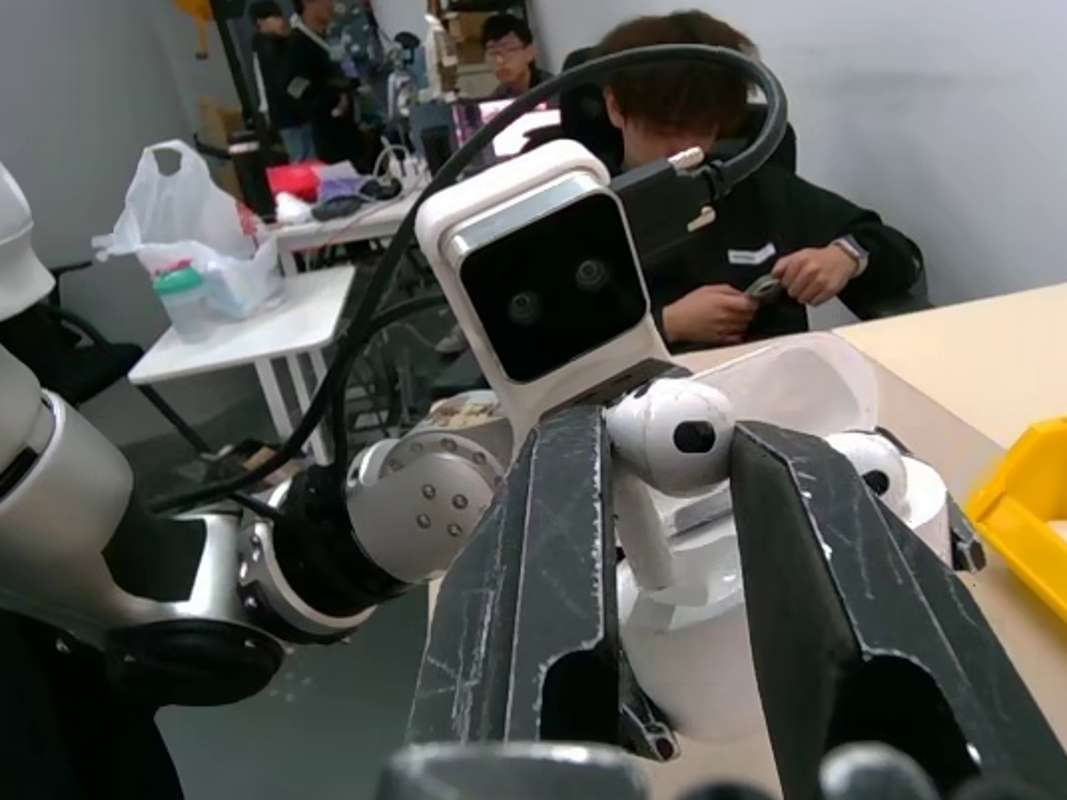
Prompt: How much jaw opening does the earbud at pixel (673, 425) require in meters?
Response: Approx. 0.014m.

